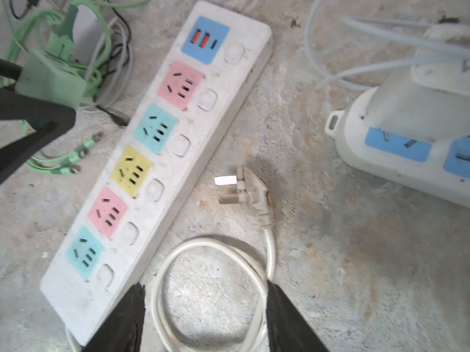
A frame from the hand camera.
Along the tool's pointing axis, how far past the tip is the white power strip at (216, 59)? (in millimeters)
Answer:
149
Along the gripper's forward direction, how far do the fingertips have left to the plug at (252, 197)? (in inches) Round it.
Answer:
3
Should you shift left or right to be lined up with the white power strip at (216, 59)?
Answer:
right
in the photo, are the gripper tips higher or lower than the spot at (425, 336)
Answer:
higher
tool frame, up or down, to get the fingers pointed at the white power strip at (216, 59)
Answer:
up
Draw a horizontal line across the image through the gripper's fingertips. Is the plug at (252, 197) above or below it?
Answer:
above
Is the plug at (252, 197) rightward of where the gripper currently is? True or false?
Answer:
true
